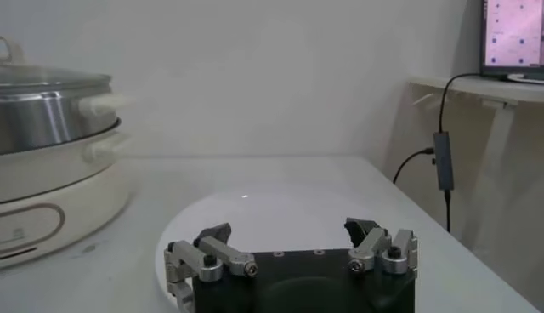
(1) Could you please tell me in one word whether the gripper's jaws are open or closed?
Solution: Open
(2) I'm wondering how far the flat white plate at (272, 213) is from the steamer at (42, 110).
Solution: 348 millimeters
(3) Please report the distance between the lens and the steamer at (42, 110).
Solution: 336 millimeters
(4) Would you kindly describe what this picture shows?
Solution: A robot gripper is positioned over a white round plate on a white surface, with a lidded cooking appliance on the left and a cable and part of a screen on the right.
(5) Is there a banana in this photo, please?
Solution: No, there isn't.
(6) Looking at this photo, is point (127, 116) or the flat white plate at (272, 213) farther from where the picture was taken?
Solution: point (127, 116)
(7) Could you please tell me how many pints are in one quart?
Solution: Two pints.
